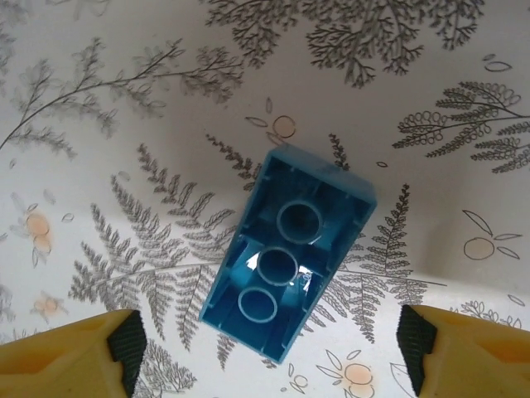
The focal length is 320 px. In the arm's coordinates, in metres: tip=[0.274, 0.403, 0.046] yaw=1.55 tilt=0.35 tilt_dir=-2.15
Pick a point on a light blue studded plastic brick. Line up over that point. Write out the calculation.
Light blue studded plastic brick: at (308, 211)
Spot straight below the gripper: (281, 300)
Offset right in the image ≈ 0.007 m
Offset up in the image ≈ 0.029 m
Image right, in the arm's axes = (cos(yaw), sin(yaw)) = (cos(1.55), sin(1.55)) = (0.021, 1.000)
Image up, in the arm's axes = (-sin(yaw), cos(yaw)) = (-1.000, 0.021)
Move = offset right * image right + offset up * image up = 0.007 * (0.021, 1.000) + 0.029 * (-1.000, 0.021) = (-0.029, 0.008) m
New position = tip + move = (0.274, 0.403) + (-0.029, 0.008) = (0.245, 0.411) m
Distance to move = sqrt((-0.029)^2 + 0.008^2) = 0.030 m
Lined up to begin with (within 0.02 m)? 0.030 >= 0.02, so no
